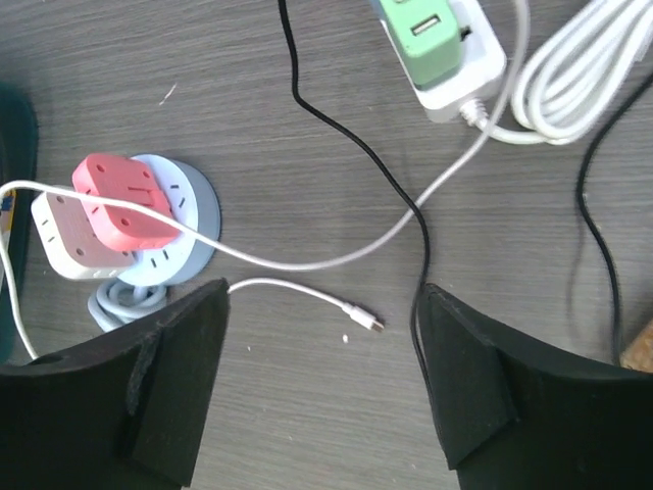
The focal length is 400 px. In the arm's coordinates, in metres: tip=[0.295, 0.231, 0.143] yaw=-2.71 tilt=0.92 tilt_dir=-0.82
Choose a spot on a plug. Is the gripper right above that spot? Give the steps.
Plug: pixel (78, 255)
Spot straight below the gripper: (396, 268)
Offset right in the image ≈ -0.183 m
Offset up in the image ≈ 0.008 m
Image right, in the arm's axes = (cos(yaw), sin(yaw)) = (cos(-2.71), sin(-2.71)) = (-0.908, -0.418)
Image up, in the arm's axes = (-sin(yaw), cos(yaw)) = (0.418, -0.908)
Move = offset right × image right + offset up × image up = -0.183 × (-0.908, -0.418) + 0.008 × (0.418, -0.908) = (0.170, 0.069) m
Target = tip + move = (0.295, 0.231) + (0.170, 0.069) = (0.465, 0.300) m
Length of the move = √(0.170² + 0.069²) = 0.183 m
Lined up (within 0.02 m)? 0.183 ≥ 0.02, so no
